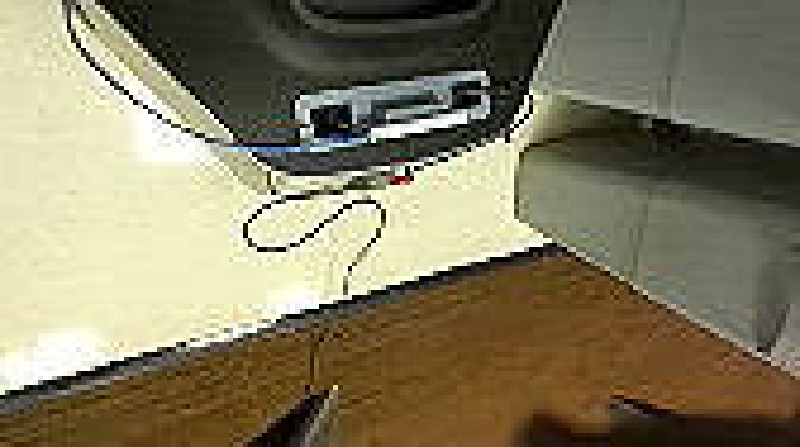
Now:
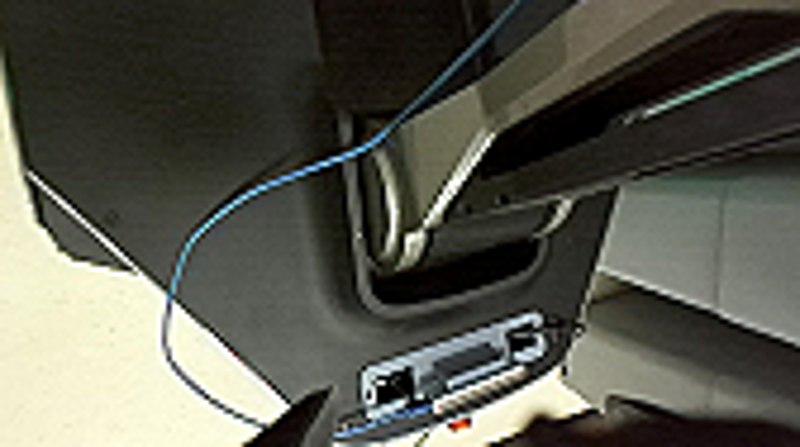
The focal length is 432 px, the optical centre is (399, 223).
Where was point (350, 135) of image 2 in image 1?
out of view
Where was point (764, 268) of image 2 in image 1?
[715, 59]
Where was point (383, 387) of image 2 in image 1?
[319, 120]
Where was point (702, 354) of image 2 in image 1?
[646, 168]
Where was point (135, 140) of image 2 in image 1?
out of view
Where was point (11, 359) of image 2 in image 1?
out of view
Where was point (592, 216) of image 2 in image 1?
out of view
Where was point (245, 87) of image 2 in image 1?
out of view
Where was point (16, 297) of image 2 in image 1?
out of view
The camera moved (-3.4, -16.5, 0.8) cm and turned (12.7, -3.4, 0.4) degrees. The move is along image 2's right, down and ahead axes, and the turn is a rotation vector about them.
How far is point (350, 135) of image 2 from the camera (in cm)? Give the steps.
In image 1: out of view, so can't triangulate
Estimated depth ≈ 34.5 cm
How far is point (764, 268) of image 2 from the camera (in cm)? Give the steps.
In image 1: (715, 59)
Lens distortion: small
Corrected for the turn = (715, 59) rotated by (-12.7, 3.4, -0.4) degrees = (735, 155)
Disparity in y = 155 - 268 = -113 px
Pixels from centre = 155 - 223 = -68 px
Depth = (focal length · move down - pixels from centre · move ahead) / disparity = (432 · (-16.5) - (-68) · 0.8) / (-113) = (-7128 - (-54.4)) / (-113) = -7073.6 / (-113) = 62.6 cm
